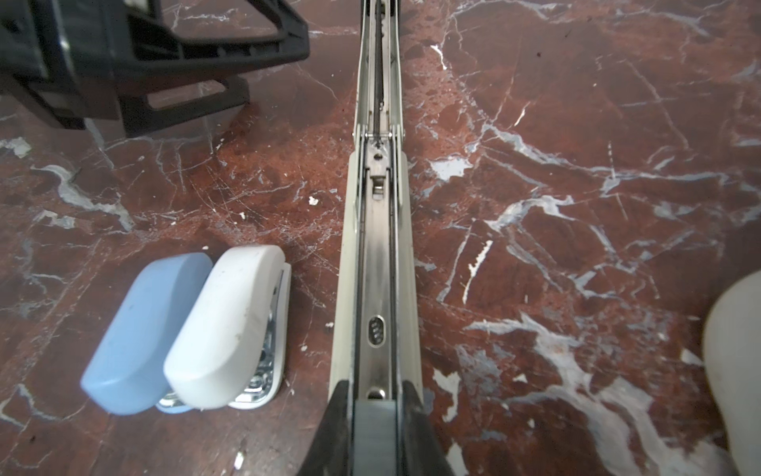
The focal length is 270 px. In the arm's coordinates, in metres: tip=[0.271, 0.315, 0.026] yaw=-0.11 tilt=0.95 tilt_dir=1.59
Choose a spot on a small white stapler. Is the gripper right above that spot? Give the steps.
Small white stapler: pixel (230, 321)
Where the gripper would land: (367, 393)
Offset right in the picture: about -0.045 m
Offset up in the picture: about 0.021 m
Picture right, in the arm's axes = (cos(yaw), sin(yaw)) = (cos(-0.11), sin(-0.11)) = (0.994, -0.110)
Picture up, in the arm's axes = (-sin(yaw), cos(yaw)) = (0.110, 0.994)
Move = offset right * picture right + offset up * picture up = -0.045 * (0.994, -0.110) + 0.021 * (0.110, 0.994) = (-0.042, 0.026) m
Goal = tip + move = (0.271, 0.315) + (-0.042, 0.026) = (0.229, 0.341) m
Distance to move = sqrt((-0.042)^2 + 0.026^2) = 0.049 m
Lined up (within 0.02 m)? 0.049 >= 0.02, so no
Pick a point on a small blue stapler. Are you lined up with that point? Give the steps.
Small blue stapler: pixel (144, 329)
Where the gripper would land: (367, 393)
Offset right in the picture: about -0.077 m
Offset up in the picture: about 0.020 m
Picture right, in the arm's axes = (cos(yaw), sin(yaw)) = (cos(-0.11), sin(-0.11)) = (0.994, -0.110)
Picture up, in the arm's axes = (-sin(yaw), cos(yaw)) = (0.110, 0.994)
Move = offset right * picture right + offset up * picture up = -0.077 * (0.994, -0.110) + 0.020 * (0.110, 0.994) = (-0.074, 0.028) m
Goal = tip + move = (0.271, 0.315) + (-0.074, 0.028) = (0.197, 0.343) m
Distance to move = sqrt((-0.074)^2 + 0.028^2) = 0.079 m
Lined up (within 0.02 m)? 0.079 >= 0.02, so no
